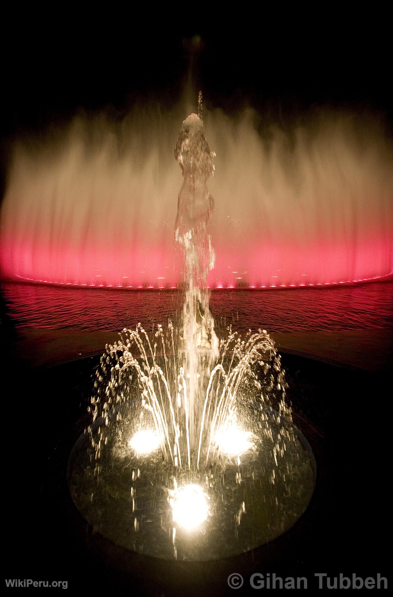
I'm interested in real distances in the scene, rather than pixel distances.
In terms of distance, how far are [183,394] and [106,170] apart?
1860 cm

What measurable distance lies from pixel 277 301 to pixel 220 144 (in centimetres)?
1243

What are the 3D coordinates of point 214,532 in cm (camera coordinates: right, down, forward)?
(16, 200, 248)

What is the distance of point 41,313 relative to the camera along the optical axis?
33.4ft

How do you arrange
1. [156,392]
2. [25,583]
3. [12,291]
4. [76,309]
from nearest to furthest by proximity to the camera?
[25,583]
[156,392]
[76,309]
[12,291]

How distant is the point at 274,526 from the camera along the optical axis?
8.18ft

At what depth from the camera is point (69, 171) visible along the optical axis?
771 inches

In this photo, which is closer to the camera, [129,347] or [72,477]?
[72,477]

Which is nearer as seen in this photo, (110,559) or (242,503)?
(110,559)

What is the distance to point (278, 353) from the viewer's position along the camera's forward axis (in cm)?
619

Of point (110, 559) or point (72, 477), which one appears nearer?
point (110, 559)

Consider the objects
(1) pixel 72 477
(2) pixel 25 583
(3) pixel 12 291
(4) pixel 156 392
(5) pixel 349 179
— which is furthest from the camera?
(5) pixel 349 179

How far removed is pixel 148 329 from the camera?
27.0ft

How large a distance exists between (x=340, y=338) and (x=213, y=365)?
3529 millimetres

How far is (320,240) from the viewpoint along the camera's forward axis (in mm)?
18875

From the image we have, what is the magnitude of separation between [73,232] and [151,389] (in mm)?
17418

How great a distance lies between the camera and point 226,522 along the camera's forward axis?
2.56 meters

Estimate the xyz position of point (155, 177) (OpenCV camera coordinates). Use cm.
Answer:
(-269, -802, 1917)

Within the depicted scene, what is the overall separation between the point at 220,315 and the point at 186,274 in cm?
178

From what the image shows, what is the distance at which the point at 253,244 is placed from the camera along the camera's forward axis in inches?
730

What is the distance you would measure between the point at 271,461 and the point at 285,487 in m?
0.40

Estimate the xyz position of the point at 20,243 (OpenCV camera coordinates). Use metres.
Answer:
(-13.99, -4.34, 23.03)

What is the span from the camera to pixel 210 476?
10.2 ft
